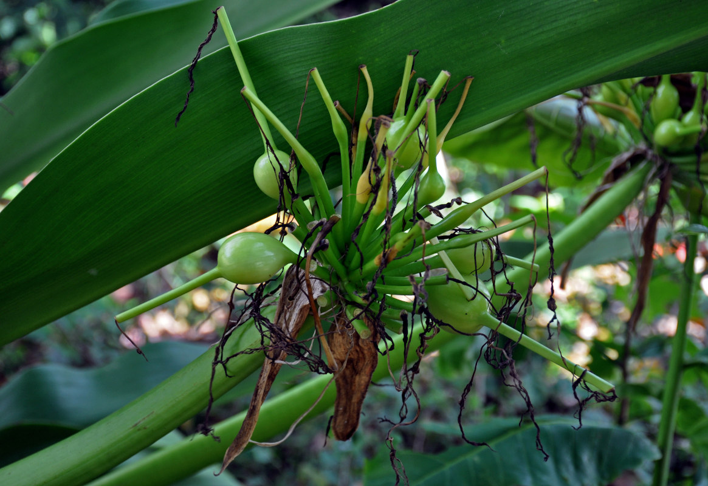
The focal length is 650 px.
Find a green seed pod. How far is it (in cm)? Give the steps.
Pixel: (252, 257)
Edge pixels: (217, 262), (296, 254)
Size in pixels = √((296 − 217)² + (262 − 254)²) = 79 px
Physical size ≈ 3.8 cm
Depth = focal length × physical size / size in pixels = 650 × 3.8 / 79 = 31.3 cm
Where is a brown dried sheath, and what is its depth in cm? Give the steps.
Pixel: (270, 369)
Edge pixels: (219, 473), (303, 272)
Size in pixels = √((303 − 219)² + (473 − 272)²) = 218 px
Physical size ≈ 11.1 cm
Depth = focal length × physical size / size in pixels = 650 × 11.1 / 218 = 33.1 cm
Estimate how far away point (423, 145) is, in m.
0.325
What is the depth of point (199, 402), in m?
0.340
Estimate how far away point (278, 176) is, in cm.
32.6
